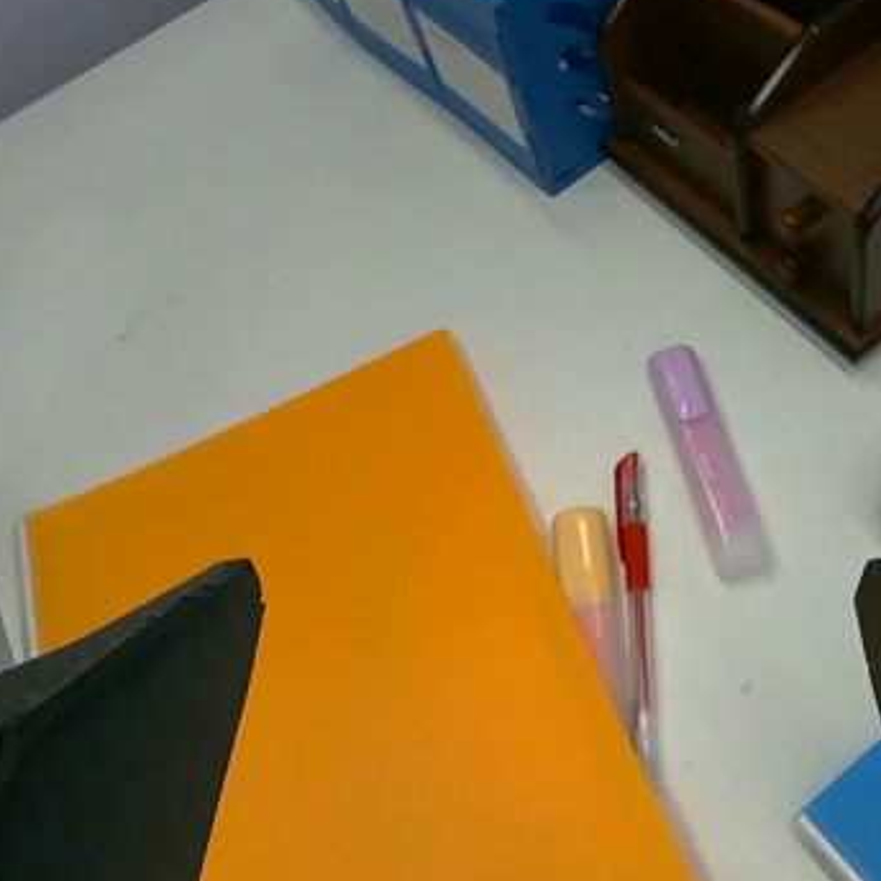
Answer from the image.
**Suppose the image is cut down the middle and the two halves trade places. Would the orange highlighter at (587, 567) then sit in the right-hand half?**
no

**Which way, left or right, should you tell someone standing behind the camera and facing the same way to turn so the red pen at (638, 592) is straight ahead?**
right

